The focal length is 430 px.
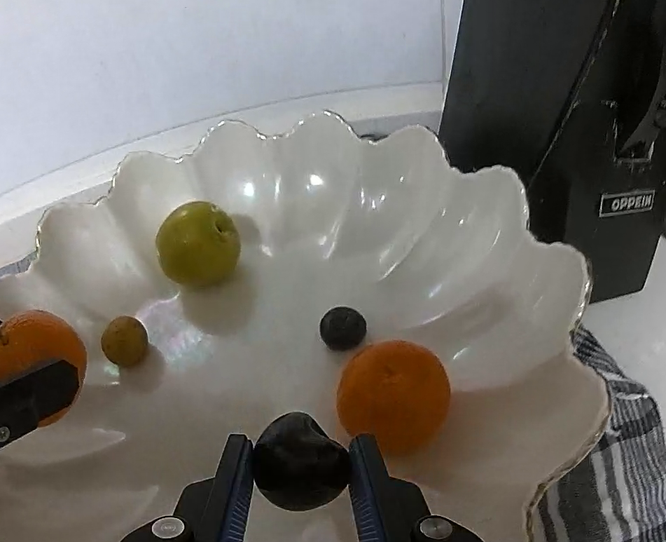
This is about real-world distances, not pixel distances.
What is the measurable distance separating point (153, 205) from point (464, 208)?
184 millimetres

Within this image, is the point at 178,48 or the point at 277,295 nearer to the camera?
the point at 277,295

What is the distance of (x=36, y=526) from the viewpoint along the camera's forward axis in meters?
0.109

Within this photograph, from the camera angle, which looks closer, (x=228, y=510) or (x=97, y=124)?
(x=228, y=510)

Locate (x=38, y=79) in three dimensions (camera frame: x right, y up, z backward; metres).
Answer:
(-0.210, 0.151, -0.242)

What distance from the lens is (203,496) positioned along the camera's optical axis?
0.084 meters

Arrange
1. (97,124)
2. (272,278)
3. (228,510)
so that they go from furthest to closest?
(97,124), (272,278), (228,510)

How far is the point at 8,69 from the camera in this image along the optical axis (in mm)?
227

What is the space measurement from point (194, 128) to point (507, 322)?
25.8 centimetres

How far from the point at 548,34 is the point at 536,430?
0.510 ft

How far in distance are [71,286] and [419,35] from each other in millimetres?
297

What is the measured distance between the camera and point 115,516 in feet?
0.470

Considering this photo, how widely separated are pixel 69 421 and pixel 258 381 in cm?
10.0

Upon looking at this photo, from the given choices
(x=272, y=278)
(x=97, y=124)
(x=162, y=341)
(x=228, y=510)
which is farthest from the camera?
(x=97, y=124)

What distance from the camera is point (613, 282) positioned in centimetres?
21.4

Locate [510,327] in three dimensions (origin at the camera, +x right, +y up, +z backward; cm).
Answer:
(7.4, -2.2, -16.8)

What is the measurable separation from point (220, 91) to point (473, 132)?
179 millimetres

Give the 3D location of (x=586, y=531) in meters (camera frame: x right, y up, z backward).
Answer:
(0.110, -0.103, -0.134)

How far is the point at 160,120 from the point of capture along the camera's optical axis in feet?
0.973

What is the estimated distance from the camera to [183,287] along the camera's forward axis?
0.245m

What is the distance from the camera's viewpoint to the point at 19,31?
212 millimetres

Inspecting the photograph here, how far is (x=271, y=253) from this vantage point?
0.849 feet

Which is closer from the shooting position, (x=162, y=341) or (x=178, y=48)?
(x=162, y=341)
